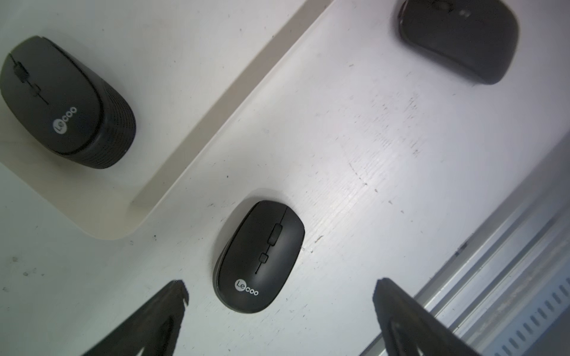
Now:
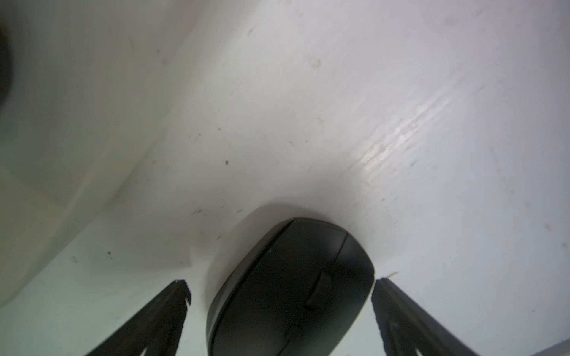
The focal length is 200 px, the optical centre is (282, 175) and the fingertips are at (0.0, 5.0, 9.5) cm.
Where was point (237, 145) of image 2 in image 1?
[232, 167]
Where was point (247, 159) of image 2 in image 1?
[237, 174]
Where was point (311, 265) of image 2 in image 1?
[270, 221]
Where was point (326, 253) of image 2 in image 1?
[277, 215]
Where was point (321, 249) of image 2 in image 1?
[274, 213]
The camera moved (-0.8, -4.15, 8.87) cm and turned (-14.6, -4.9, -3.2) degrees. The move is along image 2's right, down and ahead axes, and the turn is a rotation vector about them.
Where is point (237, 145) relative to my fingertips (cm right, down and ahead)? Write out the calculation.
Same point in image 1: (232, 167)
Lens distortion: small
With the camera's turn undone = (232, 167) rotated by (14.6, 4.9, 3.2) degrees = (250, 112)
Shift in y = 112 - 145 = -33 px
Pixels from centre = 112 - 175 = -63 px
Depth = (focal length * move down - pixels from centre * move ahead) / shift = (200 * (-4.15) - (-63) * 8.87) / (-33) = (-830 - (-558.81)) / (-33) = -271.19 / (-33) = 8.2 cm
Right of the camera = (x - centre x) * depth / focal length = (237 - 282) * 8.2 / 200 = -1.8 cm
Down from the camera = (y - centre y) * depth / focal length = (145 - 175) * 8.2 / 200 = -1.2 cm
Offset = (right, down, depth) - fingertips = (-1.8, -1.2, 8.2) - (0.0, 5.0, 9.5) = (-1.8, -6.2, -1.3) cm
Would closing now pinch that exact spot? no
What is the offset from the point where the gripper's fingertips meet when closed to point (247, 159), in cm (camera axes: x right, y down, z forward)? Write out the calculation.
Same point in image 1: (237, 174)
Lens distortion: small
With the camera's turn undone = (237, 174) rotated by (14.6, 4.9, 3.2) degrees = (255, 120)
Shift in y = 120 - 159 = -39 px
Pixels from centre = 120 - 175 = -55 px
Depth = (focal length * move down - pixels from centre * move ahead) / shift = (200 * (-4.15) - (-55) * 8.87) / (-39) = (-830 - (-487.85)) / (-39) = -342.15 / (-39) = 8.8 cm
Right of the camera = (x - centre x) * depth / focal length = (247 - 282) * 8.8 / 200 = -1.5 cm
Down from the camera = (y - centre y) * depth / focal length = (159 - 175) * 8.8 / 200 = -0.7 cm
Offset = (right, down, depth) - fingertips = (-1.5, -0.7, 8.8) - (0.0, 5.0, 9.5) = (-1.5, -5.7, -0.7) cm
Would closing now pinch that exact spot? no
